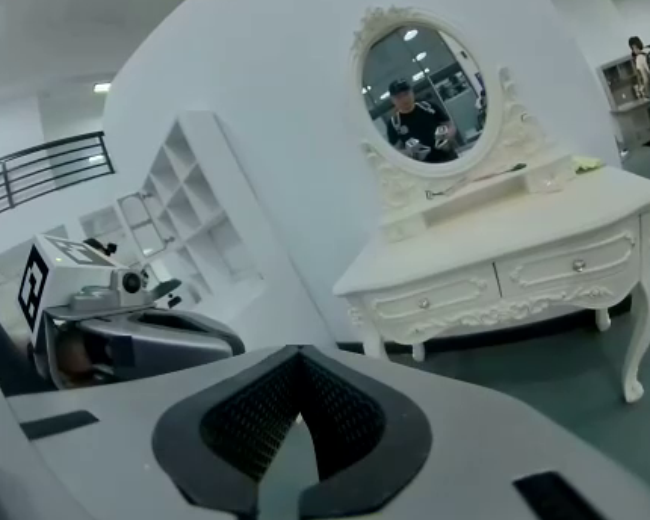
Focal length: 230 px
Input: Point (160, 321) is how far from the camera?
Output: 14.8 centimetres
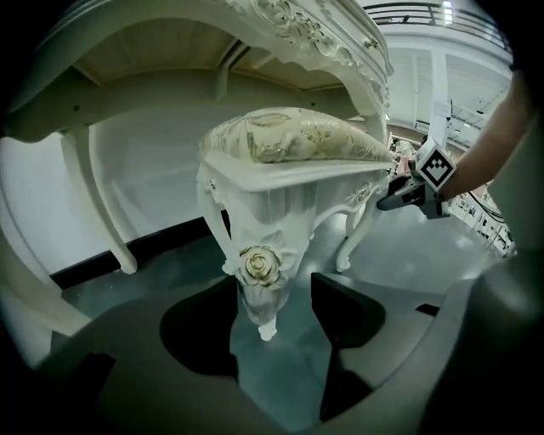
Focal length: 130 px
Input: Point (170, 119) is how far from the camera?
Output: 26.4 centimetres
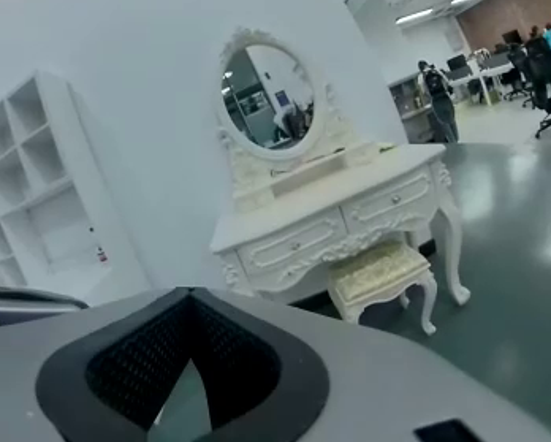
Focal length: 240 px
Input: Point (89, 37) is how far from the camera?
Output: 78.8 centimetres
